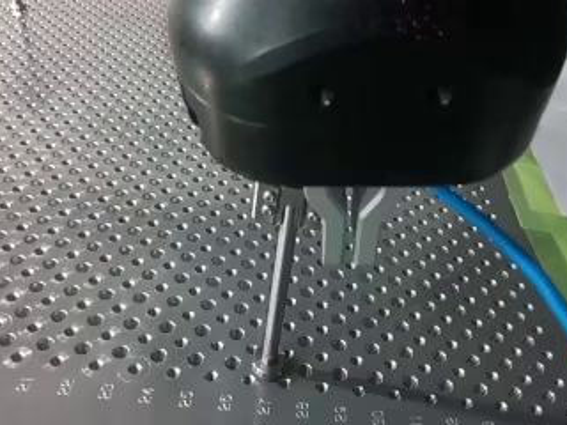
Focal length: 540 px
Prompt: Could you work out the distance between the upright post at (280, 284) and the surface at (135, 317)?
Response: 0.106 meters.

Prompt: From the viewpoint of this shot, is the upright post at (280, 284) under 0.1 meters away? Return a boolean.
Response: False

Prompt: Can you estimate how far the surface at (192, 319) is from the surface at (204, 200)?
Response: 0.117 meters.

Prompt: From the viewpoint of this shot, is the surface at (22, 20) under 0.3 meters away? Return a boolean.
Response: False

